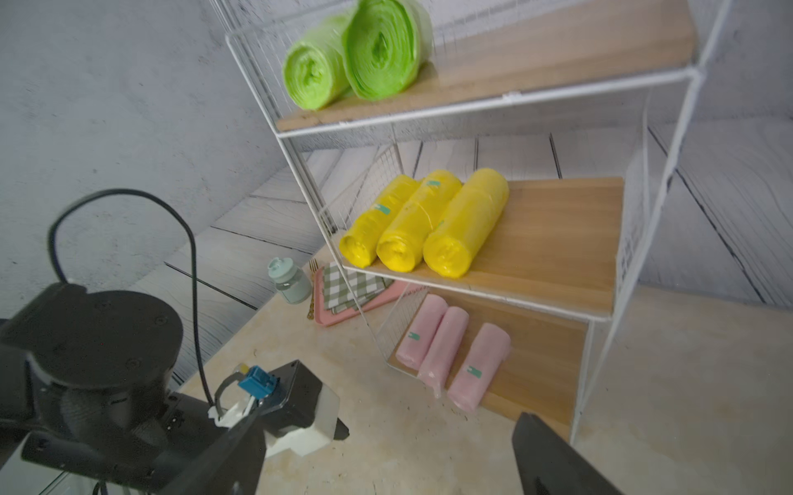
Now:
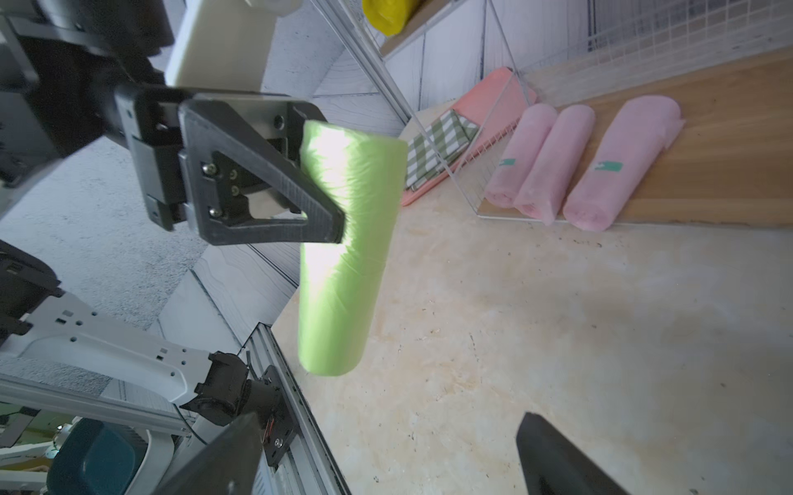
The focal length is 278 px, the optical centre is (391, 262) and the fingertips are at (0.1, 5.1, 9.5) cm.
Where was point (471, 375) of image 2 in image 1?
out of view
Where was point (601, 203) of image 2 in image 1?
[468, 399]
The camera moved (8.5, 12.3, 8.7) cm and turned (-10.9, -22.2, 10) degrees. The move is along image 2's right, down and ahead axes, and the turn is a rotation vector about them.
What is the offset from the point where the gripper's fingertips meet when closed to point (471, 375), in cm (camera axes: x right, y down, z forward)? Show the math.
Same point in image 1: out of view, so can't triangulate
Depth by eye ≈ 30.3 cm
Right of the camera ≈ 8.8 cm
Down from the camera ≈ 11.5 cm
From the fingertips = (right, down, depth) - fingertips = (8.8, 11.5, 30.3) - (0.1, 5.1, 9.5) = (8.7, 6.4, 20.8) cm
Would closing now pinch that exact spot? no
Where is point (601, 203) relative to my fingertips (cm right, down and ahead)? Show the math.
Same point in image 1: (468, 399)
Lens distortion: small, but non-square pixels can throw off triangulation
Depth by eye ≈ 24.8 cm
Right of the camera ≈ 18.8 cm
Down from the camera ≈ -4.9 cm
From the fingertips = (right, down, depth) - fingertips = (18.8, -4.9, 24.8) - (0.1, 5.1, 9.5) = (18.7, -10.0, 15.3) cm
Would closing now pinch that exact spot? no
